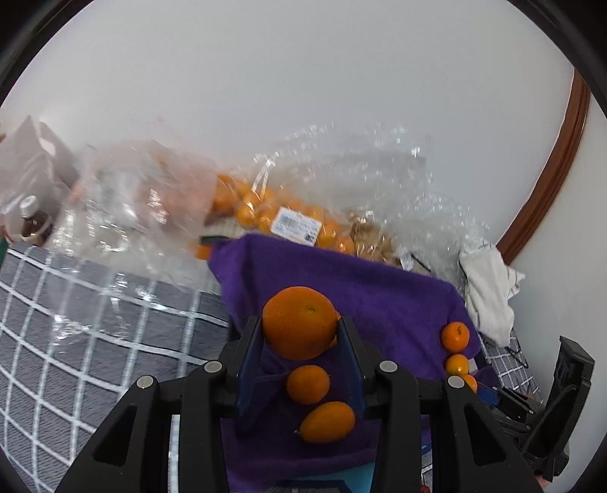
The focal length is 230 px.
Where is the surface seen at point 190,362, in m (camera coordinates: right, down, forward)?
(-0.085, 0.077, 0.154)

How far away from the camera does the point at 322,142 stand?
11.46 inches

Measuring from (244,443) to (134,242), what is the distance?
192 mm

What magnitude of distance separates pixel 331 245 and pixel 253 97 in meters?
0.244

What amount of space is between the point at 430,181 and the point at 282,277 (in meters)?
0.340

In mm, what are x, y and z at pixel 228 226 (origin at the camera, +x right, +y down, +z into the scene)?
(-93, -48, 292)

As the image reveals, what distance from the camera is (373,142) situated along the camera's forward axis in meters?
0.313

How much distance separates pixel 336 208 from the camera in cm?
34.2

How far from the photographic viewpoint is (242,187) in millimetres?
296

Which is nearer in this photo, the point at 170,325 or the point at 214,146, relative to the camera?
the point at 170,325

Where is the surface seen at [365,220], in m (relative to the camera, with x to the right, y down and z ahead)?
(0.103, -0.067, 0.350)

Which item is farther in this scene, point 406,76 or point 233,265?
point 406,76

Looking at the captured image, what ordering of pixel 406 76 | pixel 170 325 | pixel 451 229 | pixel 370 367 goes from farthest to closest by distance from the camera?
pixel 451 229 → pixel 406 76 → pixel 170 325 → pixel 370 367

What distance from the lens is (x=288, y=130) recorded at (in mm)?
306

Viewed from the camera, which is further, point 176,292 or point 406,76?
point 406,76

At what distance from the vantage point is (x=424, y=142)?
333 millimetres

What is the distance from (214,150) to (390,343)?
0.359 meters

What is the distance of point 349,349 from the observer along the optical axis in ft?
0.287

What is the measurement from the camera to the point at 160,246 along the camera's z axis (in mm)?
195

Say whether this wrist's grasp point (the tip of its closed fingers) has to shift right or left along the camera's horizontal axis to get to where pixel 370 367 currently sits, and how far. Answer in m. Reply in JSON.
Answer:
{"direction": "right", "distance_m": 0.025}

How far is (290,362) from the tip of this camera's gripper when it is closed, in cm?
7.0

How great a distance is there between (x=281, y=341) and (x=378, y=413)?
58 mm

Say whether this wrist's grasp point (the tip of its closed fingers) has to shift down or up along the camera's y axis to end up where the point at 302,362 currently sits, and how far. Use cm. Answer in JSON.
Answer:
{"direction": "down", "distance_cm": 5.0}

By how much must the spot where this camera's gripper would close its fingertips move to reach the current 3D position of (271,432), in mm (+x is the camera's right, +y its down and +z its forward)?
(-21, 88, 4)

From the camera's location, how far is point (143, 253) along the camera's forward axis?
0.602ft

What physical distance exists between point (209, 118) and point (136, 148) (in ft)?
0.459

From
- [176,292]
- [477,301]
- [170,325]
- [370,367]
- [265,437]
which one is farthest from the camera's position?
[477,301]
